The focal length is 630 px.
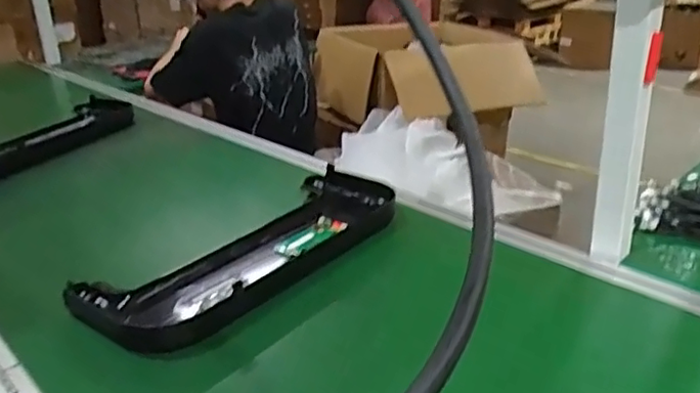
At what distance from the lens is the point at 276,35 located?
6.216 ft

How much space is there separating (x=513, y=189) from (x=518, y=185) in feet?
0.123

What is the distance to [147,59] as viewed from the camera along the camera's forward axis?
2.289 meters

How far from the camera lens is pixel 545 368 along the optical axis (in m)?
0.630

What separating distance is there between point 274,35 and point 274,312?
1.301 metres

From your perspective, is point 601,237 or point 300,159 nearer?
point 601,237

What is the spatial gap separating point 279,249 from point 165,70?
1.234 meters

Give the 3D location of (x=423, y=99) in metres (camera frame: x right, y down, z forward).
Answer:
(0.235, -0.310, 2.023)

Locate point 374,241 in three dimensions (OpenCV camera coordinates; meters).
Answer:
(0.036, 0.067, 0.946)

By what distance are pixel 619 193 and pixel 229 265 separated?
0.534 metres

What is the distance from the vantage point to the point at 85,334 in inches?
28.61

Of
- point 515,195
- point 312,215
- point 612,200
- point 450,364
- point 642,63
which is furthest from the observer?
point 515,195

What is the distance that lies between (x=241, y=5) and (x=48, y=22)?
918 mm

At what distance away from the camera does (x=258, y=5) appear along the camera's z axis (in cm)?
200.0

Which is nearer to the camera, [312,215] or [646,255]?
[646,255]

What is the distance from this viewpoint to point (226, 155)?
74.28 inches

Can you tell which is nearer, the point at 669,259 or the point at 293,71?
the point at 669,259

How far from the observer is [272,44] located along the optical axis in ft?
6.171

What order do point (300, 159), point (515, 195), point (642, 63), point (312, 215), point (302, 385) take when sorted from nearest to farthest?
point (302, 385) → point (642, 63) → point (312, 215) → point (515, 195) → point (300, 159)

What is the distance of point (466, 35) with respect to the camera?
2479mm

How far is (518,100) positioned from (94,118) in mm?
1469

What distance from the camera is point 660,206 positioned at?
0.943m

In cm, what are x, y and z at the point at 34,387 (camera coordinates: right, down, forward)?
(-34.3, 20.8, 68.6)
